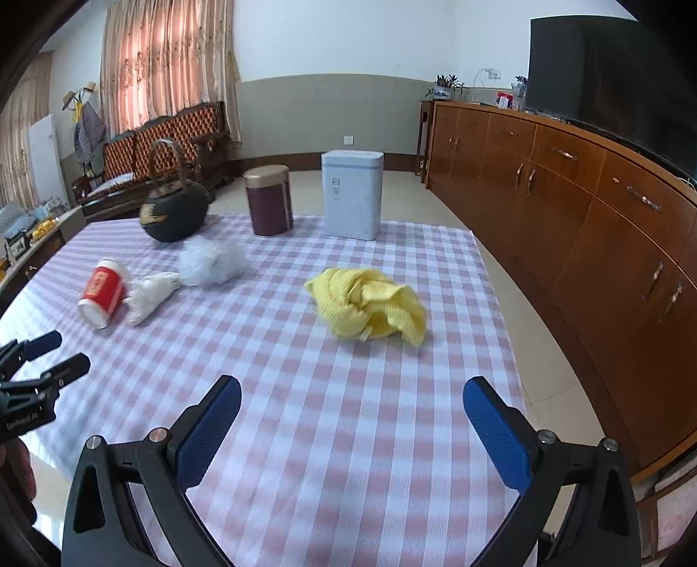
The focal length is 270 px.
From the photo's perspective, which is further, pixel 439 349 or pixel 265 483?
pixel 439 349

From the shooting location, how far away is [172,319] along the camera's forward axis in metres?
0.261

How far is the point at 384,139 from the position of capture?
2.195m

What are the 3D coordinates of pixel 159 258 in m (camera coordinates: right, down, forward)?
(-0.325, -0.071, 0.365)

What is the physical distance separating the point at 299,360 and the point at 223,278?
0.504 feet

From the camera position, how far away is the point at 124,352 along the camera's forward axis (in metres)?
0.219

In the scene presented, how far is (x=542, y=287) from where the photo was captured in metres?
0.886

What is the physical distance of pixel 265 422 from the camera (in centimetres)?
18.1

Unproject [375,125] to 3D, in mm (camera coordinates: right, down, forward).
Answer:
(226, -1619, 2099)

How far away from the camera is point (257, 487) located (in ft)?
0.463

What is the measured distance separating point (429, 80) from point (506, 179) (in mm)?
1626

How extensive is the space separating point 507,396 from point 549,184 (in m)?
0.995

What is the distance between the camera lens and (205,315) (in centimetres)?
26.8

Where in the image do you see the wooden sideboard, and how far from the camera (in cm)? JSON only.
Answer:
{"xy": [566, 196], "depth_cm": 67.3}

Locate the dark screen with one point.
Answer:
[610, 66]

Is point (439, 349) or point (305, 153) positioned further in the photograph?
point (305, 153)

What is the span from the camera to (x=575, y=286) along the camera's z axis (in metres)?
0.698

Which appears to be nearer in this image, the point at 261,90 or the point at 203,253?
the point at 203,253

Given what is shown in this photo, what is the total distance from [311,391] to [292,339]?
6.0cm
